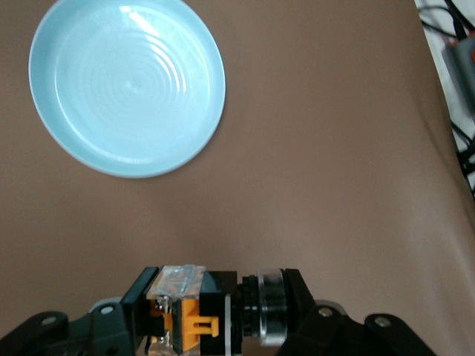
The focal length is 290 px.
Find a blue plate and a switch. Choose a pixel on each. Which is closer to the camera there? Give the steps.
Blue plate: at (127, 85), depth: about 29.5 cm
Switch: at (202, 315), depth: about 12.7 cm
Comparison: 12.7 < 29.5
Answer: switch
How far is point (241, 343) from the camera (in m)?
0.13
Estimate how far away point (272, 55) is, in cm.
31.7
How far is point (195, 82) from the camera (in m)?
0.30
